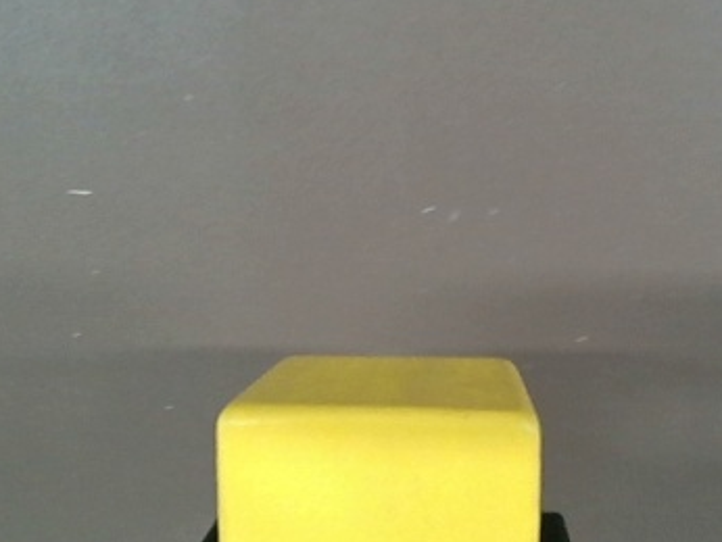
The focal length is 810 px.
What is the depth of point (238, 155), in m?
0.23
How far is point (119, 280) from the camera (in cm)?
23.9
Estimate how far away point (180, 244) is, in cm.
23.8
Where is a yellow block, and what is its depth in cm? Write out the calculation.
Pixel: (382, 478)
Edges: (222, 535), (537, 535)
Size in the image = 537 - 222 = 315 px
Actual size ~ 4.8 cm
Depth = focal length * actual size / size in the image = 810 * 4.8 / 315 = 12.3 cm
